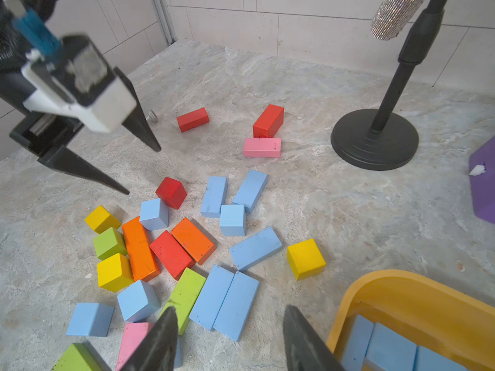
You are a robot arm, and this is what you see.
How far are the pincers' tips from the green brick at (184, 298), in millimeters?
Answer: The green brick at (184, 298) is located 164 mm from the end effector's fingertips.
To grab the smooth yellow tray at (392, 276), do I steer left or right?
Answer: For alignment with the smooth yellow tray at (392, 276), the direction of travel is right.
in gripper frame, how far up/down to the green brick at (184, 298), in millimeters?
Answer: The up/down move of the end effector in its own frame that lines it up with the green brick at (184, 298) is 117 mm down.
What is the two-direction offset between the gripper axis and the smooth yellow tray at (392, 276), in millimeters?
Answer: The alignment correction needed for the smooth yellow tray at (392, 276) in the gripper's frame is 132 mm to the right and 44 mm down.
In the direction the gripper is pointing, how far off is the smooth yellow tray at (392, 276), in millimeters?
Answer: Depth-wise, along the approach, the smooth yellow tray at (392, 276) lies in front of the fingers by 64 mm.
